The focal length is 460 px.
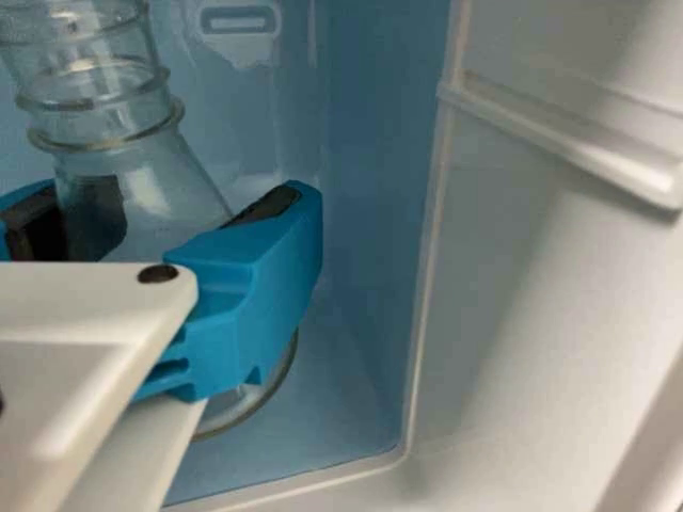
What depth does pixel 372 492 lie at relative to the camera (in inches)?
7.37

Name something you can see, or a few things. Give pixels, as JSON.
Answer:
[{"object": "flask", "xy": [117, 139]}]

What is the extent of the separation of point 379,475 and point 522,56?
16.4 cm

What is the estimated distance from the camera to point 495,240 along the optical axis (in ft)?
0.366

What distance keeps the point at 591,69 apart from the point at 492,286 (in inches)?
2.14

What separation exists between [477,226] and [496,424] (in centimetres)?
5.5

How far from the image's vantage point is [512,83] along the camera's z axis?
95 millimetres

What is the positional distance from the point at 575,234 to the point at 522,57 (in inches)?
1.42

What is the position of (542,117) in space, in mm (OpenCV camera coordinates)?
(40, -27, 90)

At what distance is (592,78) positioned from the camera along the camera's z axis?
0.079 m

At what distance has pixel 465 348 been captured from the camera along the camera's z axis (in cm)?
13.3

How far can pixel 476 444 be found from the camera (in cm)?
13.8

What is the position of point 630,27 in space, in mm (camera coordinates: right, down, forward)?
(45, -35, 71)

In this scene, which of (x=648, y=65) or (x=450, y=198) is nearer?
(x=648, y=65)

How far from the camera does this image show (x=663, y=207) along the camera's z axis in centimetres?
7.3

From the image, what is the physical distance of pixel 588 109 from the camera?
0.081 metres

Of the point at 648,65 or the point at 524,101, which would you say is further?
the point at 524,101

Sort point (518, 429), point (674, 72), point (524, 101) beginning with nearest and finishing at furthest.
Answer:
1. point (674, 72)
2. point (524, 101)
3. point (518, 429)
